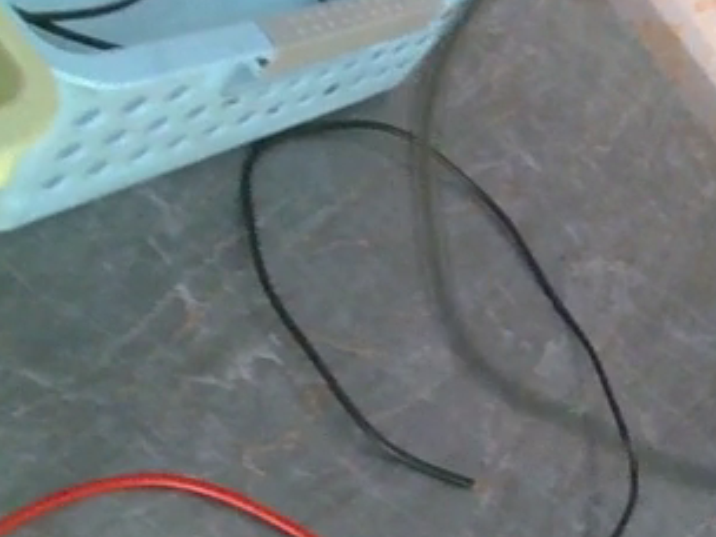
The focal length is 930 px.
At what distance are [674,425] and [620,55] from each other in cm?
24.4

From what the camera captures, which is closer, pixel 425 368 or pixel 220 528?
pixel 220 528

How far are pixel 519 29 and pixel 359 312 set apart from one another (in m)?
0.228

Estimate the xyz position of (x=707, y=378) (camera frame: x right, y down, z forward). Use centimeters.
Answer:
(16.0, 5.0, 40.7)

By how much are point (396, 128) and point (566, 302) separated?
0.102 metres

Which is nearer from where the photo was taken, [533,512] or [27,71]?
[27,71]

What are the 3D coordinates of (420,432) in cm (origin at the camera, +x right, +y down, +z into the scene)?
(2.2, 5.6, 31.5)

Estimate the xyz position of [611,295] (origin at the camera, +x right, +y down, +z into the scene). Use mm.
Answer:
(114, 12, 405)

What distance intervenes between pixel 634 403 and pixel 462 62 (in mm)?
184

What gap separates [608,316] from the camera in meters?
0.396

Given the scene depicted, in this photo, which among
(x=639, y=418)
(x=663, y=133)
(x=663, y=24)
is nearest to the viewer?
(x=639, y=418)

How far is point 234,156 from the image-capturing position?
344 mm

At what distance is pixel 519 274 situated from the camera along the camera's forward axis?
1.256 ft

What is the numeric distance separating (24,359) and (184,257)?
62 millimetres

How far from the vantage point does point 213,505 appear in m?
0.269

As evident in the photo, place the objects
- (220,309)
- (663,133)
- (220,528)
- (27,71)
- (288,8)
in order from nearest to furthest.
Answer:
(27,71)
(220,528)
(220,309)
(288,8)
(663,133)

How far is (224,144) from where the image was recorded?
0.332m

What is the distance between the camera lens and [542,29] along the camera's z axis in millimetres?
501

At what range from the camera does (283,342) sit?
31.0 cm

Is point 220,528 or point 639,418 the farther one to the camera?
point 639,418

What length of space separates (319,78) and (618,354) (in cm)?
17.0

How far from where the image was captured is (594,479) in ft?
1.120

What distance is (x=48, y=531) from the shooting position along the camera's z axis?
0.245 metres
